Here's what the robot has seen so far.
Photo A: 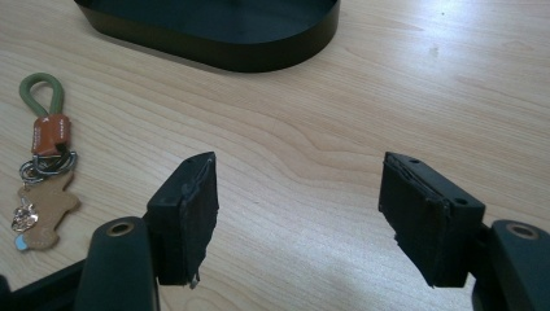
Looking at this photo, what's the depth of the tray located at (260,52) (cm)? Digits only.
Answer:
22.4
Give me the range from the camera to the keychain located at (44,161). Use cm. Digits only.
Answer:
19.9
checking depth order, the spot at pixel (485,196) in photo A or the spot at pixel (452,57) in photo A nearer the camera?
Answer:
spot at pixel (485,196) in photo A
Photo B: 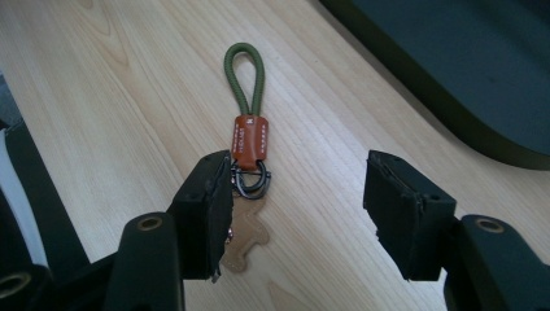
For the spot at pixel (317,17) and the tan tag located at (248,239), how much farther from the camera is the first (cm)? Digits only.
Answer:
4.4
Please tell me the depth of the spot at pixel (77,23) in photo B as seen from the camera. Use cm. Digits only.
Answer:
26.1
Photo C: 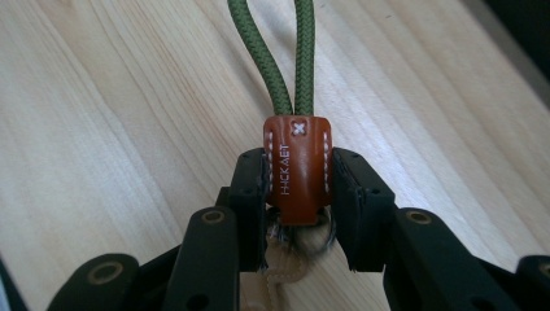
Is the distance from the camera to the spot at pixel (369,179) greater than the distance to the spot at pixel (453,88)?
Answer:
No
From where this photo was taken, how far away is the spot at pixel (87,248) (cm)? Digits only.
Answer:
13.9
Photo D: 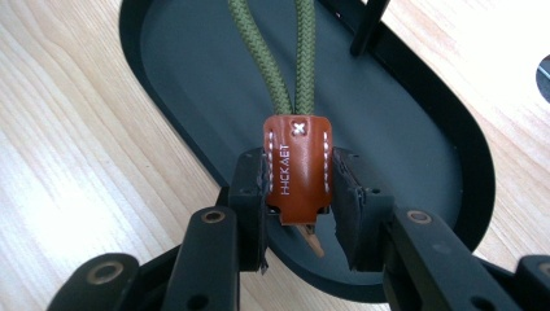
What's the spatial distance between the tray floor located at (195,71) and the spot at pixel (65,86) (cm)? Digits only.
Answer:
10.5
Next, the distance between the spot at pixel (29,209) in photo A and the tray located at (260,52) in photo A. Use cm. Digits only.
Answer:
19.5
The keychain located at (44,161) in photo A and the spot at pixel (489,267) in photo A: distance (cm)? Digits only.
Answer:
25.3
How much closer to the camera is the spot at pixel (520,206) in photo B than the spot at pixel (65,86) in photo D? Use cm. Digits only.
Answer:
3.9
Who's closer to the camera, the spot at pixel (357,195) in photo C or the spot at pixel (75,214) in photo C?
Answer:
spot at pixel (357,195) in photo C
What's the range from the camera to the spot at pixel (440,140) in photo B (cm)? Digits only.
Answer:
20.0
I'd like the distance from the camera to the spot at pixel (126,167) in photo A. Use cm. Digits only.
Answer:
20.1
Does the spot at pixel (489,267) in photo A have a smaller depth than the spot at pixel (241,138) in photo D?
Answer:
Yes
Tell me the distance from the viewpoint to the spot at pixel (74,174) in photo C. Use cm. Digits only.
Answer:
14.1
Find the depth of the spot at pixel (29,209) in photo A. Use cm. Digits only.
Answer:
18.4
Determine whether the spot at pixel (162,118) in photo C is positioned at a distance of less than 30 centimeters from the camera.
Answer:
Yes
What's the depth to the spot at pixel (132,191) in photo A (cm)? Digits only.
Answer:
19.0
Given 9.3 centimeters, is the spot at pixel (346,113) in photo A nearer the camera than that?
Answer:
No
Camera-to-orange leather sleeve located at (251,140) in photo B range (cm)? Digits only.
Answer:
20.2
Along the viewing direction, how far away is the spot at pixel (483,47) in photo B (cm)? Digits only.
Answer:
21.3
